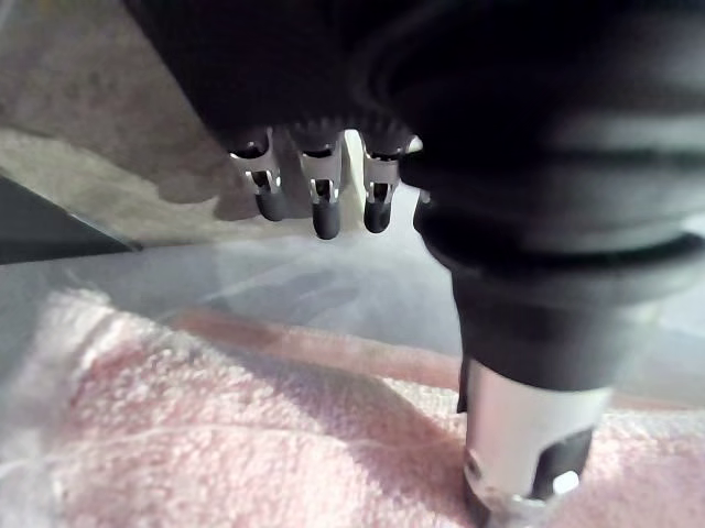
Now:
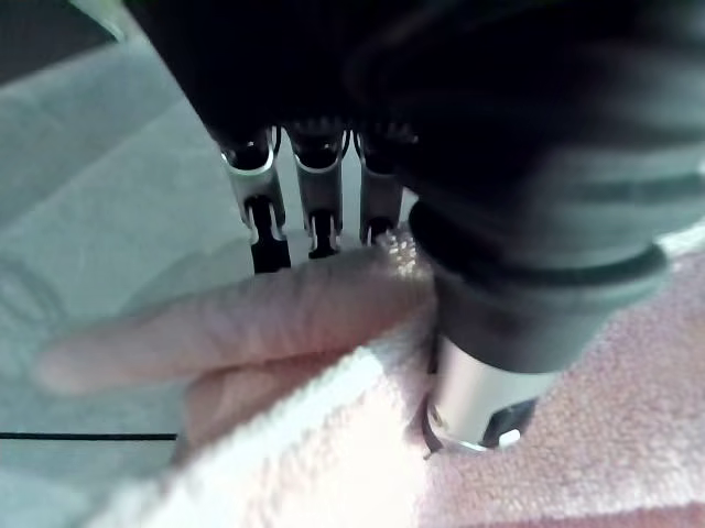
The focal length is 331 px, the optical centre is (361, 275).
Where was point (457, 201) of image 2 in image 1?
on the gripper
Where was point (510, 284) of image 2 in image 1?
on the gripper
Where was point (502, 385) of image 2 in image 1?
on the gripper
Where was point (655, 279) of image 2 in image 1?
on the gripper
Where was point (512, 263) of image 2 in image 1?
on the gripper
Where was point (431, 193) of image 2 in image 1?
on the gripper
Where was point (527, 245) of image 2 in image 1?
on the gripper
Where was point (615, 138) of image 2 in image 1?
on the gripper
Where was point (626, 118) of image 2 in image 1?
on the gripper
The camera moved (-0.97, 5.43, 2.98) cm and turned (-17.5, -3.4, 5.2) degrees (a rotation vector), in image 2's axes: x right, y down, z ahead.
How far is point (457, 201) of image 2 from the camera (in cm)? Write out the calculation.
Same point in image 1: it moves with the camera, so can't triangulate
Depth: about 6.8 cm
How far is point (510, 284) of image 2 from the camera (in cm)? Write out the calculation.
Same point in image 1: it moves with the camera, so can't triangulate
Depth: about 7.0 cm
